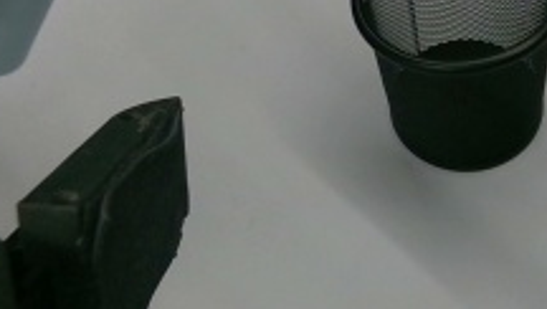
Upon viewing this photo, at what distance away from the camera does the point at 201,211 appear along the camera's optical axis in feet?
1.05

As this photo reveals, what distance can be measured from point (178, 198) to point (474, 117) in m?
0.18

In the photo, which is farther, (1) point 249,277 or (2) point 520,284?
(1) point 249,277

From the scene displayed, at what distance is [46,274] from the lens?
69mm

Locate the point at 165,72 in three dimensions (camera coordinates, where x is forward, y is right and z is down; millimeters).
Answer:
(379, -72, -57)

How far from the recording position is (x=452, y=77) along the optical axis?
202mm

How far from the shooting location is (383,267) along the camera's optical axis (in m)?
0.27

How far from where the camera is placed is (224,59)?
1.210 feet

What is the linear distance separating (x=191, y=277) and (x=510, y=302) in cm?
16.1

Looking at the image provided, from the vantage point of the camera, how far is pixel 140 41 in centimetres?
40.0

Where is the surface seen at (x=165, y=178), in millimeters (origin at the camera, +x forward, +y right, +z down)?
(84, -15, 3)

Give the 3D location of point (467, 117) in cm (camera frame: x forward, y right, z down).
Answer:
(23.9, 8.7, -1.6)

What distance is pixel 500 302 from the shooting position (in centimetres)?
24.9

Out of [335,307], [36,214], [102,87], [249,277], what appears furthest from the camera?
[102,87]

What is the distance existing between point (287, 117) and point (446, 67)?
0.14 metres

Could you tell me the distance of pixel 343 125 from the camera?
0.32 metres

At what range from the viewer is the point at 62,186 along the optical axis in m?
0.07

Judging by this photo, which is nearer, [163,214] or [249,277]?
[163,214]

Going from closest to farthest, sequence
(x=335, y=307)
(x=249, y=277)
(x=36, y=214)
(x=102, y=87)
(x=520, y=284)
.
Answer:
1. (x=36, y=214)
2. (x=520, y=284)
3. (x=335, y=307)
4. (x=249, y=277)
5. (x=102, y=87)

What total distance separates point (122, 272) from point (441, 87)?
0.17m

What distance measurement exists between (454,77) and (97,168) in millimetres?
161

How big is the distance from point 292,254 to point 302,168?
0.161 ft

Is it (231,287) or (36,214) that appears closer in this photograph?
(36,214)
